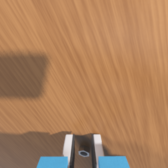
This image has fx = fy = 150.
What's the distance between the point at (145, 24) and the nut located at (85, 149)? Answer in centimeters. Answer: 10.9 centimeters
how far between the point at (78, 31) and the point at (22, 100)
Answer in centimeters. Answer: 7.1 centimeters
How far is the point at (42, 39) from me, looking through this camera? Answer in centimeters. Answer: 7.7 centimeters
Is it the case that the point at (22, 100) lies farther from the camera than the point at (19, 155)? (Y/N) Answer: N
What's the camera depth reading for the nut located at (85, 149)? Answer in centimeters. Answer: 12.8 centimeters
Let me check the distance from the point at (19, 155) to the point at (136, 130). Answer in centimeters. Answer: 14.3 centimeters
